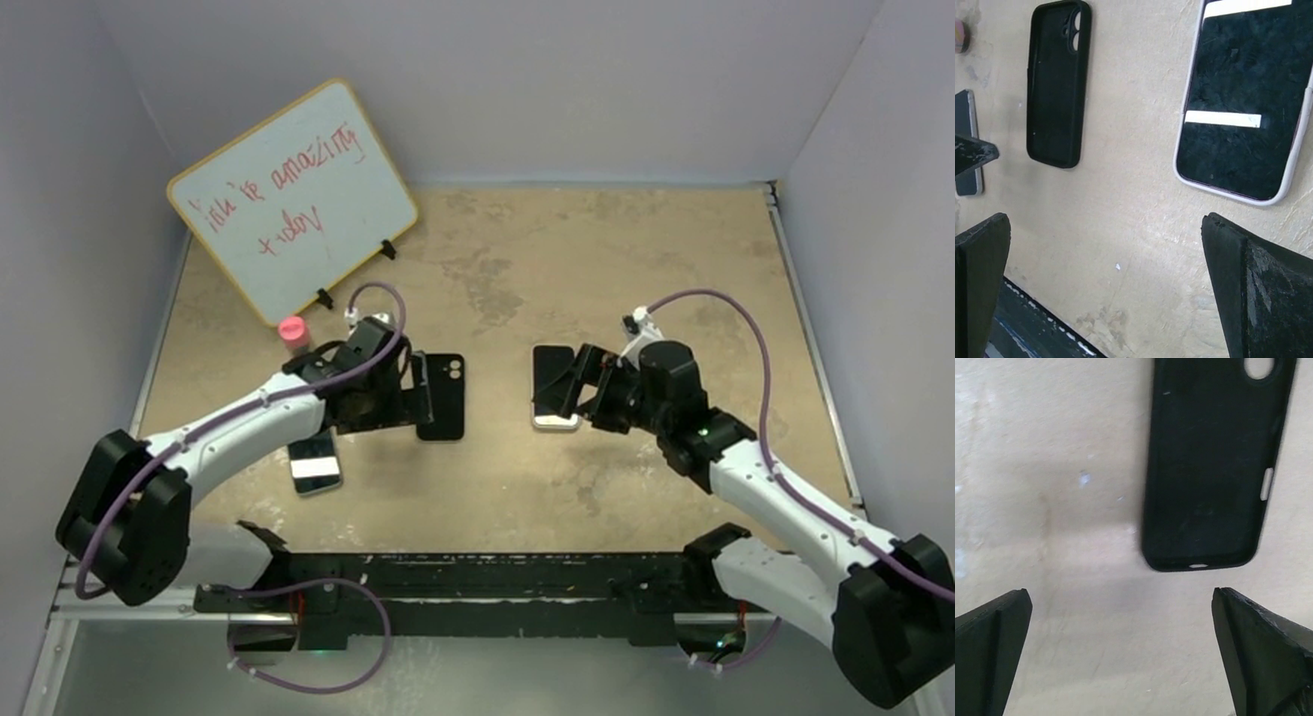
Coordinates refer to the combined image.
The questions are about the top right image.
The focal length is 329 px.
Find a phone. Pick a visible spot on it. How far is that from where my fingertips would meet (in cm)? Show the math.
Where the fingertips would meet: at (1106, 219), depth ≈ 15.0 cm
Phone: at (1255, 98), depth ≈ 18.8 cm
Forward = object depth − fingertip depth = 18.8 − 15.0 = 3.8 cm
Right of the fingertips ≈ 8.6 cm
Down from the fingertips ≈ -6.6 cm
Total distance = √(forward² + right² + down²) = √(3.8² + 8.6² + (-6.6)²) = 11.5 cm
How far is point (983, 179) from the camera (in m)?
0.447
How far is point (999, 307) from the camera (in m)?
0.448
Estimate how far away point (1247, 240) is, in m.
0.106
